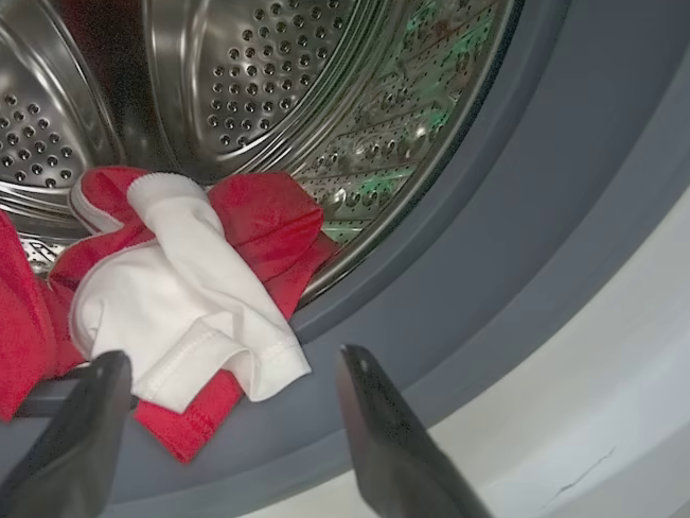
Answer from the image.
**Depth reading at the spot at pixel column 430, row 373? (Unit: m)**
0.210

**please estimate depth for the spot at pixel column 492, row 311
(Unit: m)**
0.211

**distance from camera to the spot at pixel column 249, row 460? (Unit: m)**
0.184

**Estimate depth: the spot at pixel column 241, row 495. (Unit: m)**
0.175

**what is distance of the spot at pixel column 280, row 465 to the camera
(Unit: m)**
0.184

